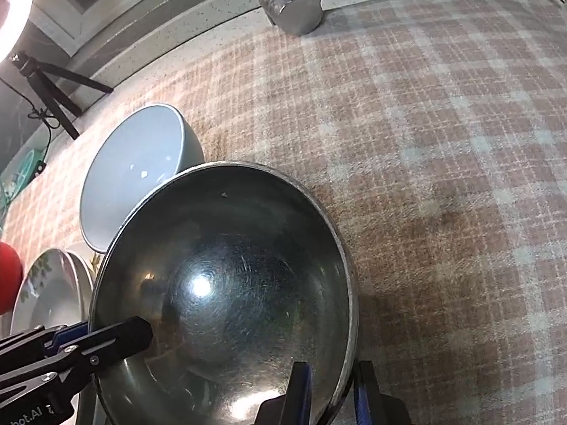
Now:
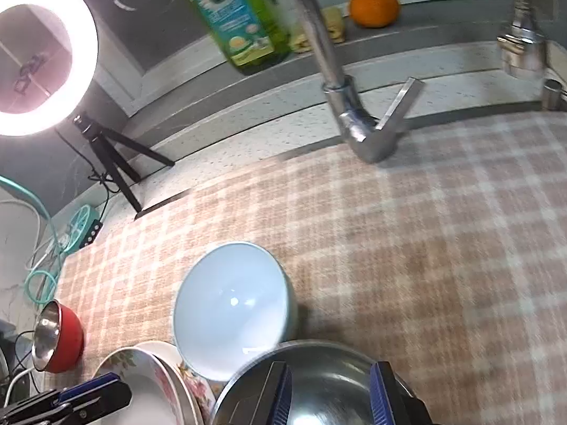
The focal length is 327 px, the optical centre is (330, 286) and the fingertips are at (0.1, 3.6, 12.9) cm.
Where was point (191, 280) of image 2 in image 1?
[98, 161]
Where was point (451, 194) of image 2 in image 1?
[383, 50]
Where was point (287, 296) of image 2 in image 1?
[185, 138]
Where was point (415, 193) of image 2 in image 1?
[343, 52]
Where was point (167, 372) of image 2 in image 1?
[72, 262]
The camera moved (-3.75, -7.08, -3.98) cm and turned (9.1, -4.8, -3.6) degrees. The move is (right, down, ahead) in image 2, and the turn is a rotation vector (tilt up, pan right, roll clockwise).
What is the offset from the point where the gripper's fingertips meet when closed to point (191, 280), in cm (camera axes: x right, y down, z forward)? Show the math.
Same point in image 1: (98, 161)
Lens distortion: too large to triangulate
Depth by eye ≈ 26.0 cm
Right of the camera ≈ -11.9 cm
Down from the camera ≈ -0.5 cm
Offset = (right, down, depth) - fingertips = (-11.9, -0.5, 26.0) - (0.1, 3.6, 12.9) = (-12.0, -4.1, 13.1) cm
Between the fingers? no
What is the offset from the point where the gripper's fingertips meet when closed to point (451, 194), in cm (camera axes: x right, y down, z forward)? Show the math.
Same point in image 1: (383, 50)
Lens distortion: too large to triangulate
Depth by eye ≈ 27.8 cm
Right of the camera ≈ 11.2 cm
Down from the camera ≈ -8.5 cm
Offset = (right, down, depth) - fingertips = (11.2, -8.5, 27.8) - (0.1, 3.6, 12.9) = (11.1, -12.1, 14.9) cm
Between the fingers? no
